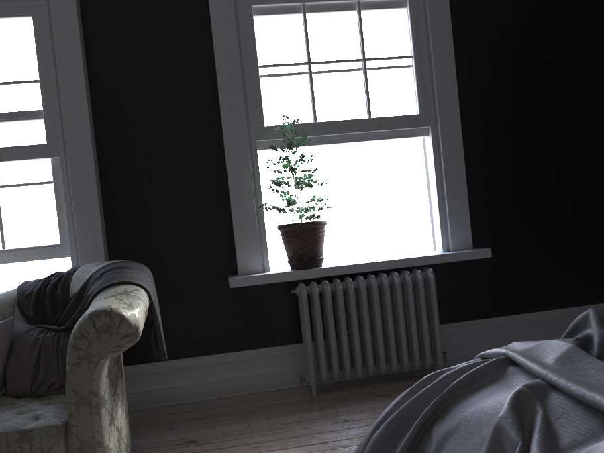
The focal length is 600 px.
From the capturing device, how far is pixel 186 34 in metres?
4.52

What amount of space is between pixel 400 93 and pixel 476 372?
309 centimetres

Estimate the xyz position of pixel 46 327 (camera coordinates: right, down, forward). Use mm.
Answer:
(-1471, 580, 3428)

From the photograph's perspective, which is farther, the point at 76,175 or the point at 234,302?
the point at 234,302

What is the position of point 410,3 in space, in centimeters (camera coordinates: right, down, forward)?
(84, -173, 465)

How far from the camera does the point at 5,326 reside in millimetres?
3346

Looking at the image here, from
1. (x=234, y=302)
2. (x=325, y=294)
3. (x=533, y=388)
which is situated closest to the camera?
(x=533, y=388)

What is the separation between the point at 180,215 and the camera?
4.49m

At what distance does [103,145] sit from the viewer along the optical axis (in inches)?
174

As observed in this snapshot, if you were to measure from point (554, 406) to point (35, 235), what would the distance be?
3.79 m

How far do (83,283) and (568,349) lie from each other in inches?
103

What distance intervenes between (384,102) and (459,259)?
1338mm

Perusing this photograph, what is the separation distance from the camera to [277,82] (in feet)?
14.8

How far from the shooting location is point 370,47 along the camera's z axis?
463cm

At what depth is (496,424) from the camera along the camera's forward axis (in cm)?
153

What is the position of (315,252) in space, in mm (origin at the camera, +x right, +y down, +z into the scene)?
(95, 191, 4335)

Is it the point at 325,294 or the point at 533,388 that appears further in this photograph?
the point at 325,294

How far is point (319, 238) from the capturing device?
4349 mm

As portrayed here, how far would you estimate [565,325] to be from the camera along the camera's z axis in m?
4.87

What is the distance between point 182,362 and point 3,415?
5.41ft

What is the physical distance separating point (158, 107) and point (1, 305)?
177 cm

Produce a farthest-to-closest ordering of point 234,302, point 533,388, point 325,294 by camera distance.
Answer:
point 234,302, point 325,294, point 533,388
